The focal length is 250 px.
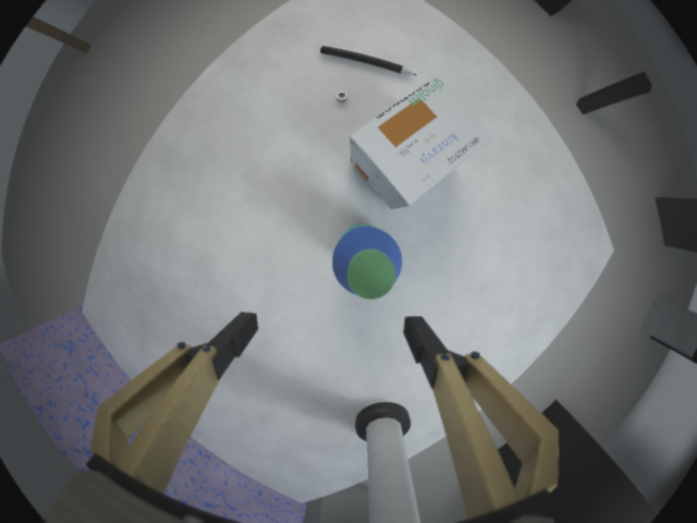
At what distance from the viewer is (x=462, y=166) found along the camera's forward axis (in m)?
0.28

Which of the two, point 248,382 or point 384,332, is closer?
point 384,332

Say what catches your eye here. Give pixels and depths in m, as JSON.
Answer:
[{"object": "box", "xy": [416, 143], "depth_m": 0.184}, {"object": "marker", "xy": [365, 59], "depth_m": 0.245}, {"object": "nut", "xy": [340, 94], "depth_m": 0.262}, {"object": "bottle", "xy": [367, 265], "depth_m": 0.150}]

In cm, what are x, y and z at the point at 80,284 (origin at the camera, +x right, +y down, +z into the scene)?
(-206.1, 18.0, 109.4)

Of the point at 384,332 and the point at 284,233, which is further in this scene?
the point at 384,332

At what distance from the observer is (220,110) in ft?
0.88

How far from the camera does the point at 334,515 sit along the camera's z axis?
3.043 feet

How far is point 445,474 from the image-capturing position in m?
1.30

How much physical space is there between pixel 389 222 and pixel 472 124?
15.0cm

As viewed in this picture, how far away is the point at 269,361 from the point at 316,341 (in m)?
0.08

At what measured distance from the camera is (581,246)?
0.956 feet

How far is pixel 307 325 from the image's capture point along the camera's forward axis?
1.045 ft

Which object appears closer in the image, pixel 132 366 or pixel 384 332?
pixel 384 332

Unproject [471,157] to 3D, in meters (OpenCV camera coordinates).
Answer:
(0.159, -0.135, 0.276)

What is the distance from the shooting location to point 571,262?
29.6 cm

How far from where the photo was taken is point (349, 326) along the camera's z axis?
0.32 meters

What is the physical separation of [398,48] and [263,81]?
0.19 metres

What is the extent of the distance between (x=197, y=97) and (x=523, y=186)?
0.49 metres
